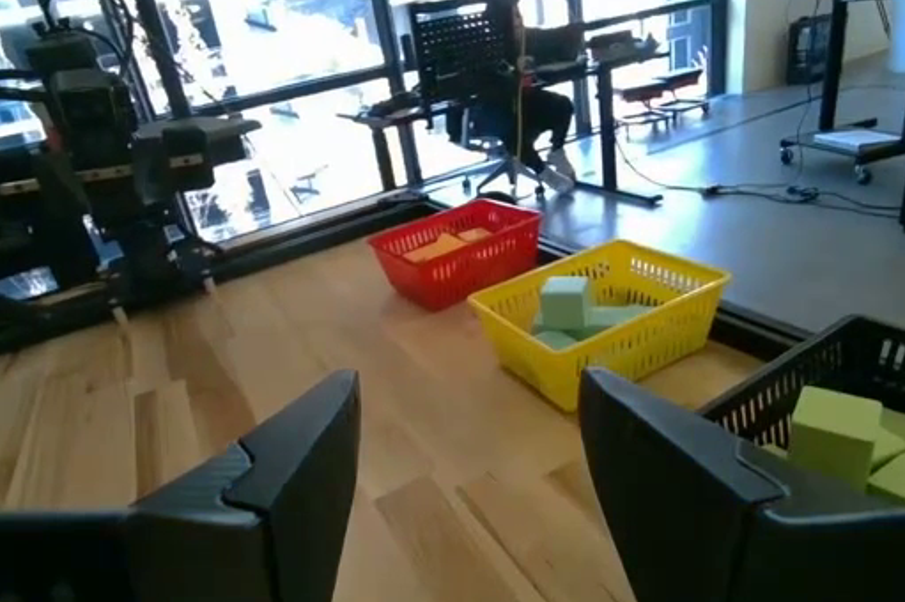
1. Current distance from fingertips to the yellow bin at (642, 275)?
The distance separating the yellow bin at (642, 275) from the fingertips is 15.5 inches.
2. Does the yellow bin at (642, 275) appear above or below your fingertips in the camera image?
In the camera image, the yellow bin at (642, 275) is above the fingertips.
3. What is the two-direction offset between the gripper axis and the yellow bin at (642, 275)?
The in-plane displacement from the gripper axis to the yellow bin at (642, 275) amounts to 6.6 inches right and 3.7 inches down.
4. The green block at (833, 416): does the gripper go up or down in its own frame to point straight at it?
To aim directly at the green block at (833, 416), the end effector must shift, in its own frame, down.
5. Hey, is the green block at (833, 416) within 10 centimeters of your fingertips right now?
No.
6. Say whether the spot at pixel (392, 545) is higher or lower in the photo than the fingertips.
The spot at pixel (392, 545) is lower in the photo.
